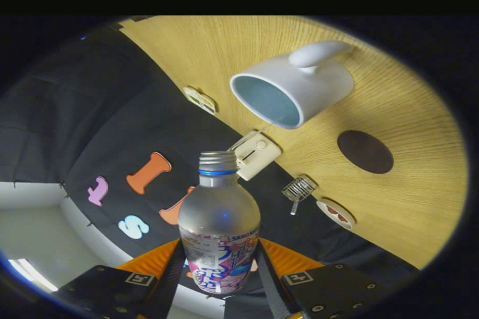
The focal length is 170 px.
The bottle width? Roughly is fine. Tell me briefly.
I'd put it at 2in.
